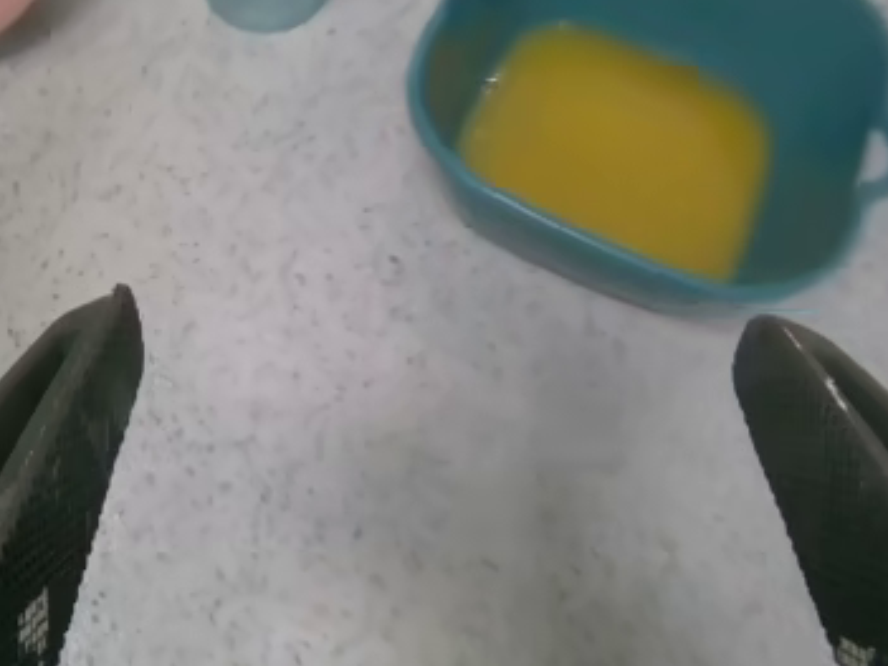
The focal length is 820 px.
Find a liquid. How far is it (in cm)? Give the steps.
Location: (608, 132)
Endpoints: (491, 85), (758, 201)
Apparent span = sqrt((758 - 491)^2 + (201 - 85)^2) = 291 px
Actual span: about 15.7 cm
Depth = focal length * actual span / apparent span = 820 * 15.7 / 291 = 44.2 cm
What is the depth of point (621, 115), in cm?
45.9
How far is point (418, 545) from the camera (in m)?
0.36
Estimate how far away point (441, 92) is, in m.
0.40
